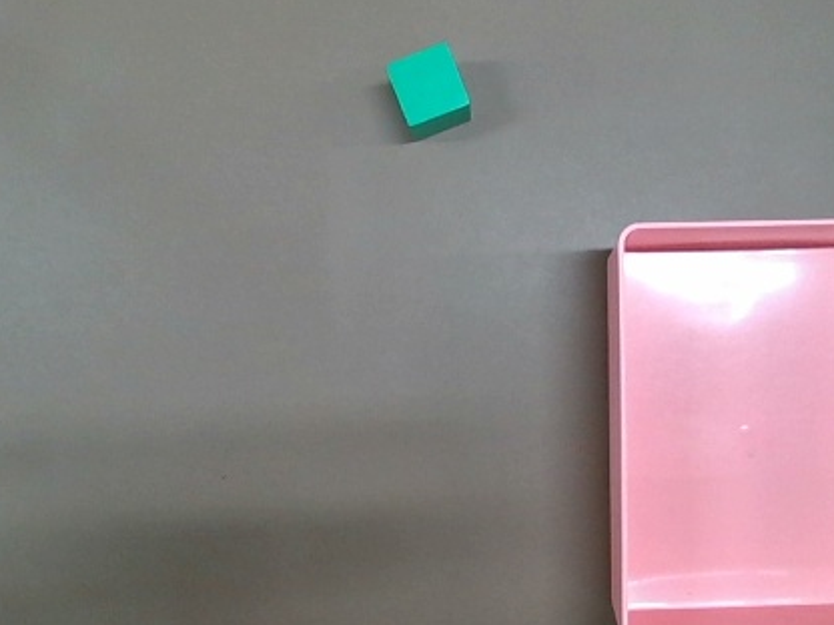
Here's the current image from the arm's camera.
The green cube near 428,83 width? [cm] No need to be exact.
I'd put it at 5 cm.
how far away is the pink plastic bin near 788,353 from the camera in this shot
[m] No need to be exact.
Its depth is about 0.63 m.
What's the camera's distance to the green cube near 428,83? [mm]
That's 575 mm.
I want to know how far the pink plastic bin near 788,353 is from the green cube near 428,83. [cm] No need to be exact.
Approximately 36 cm.
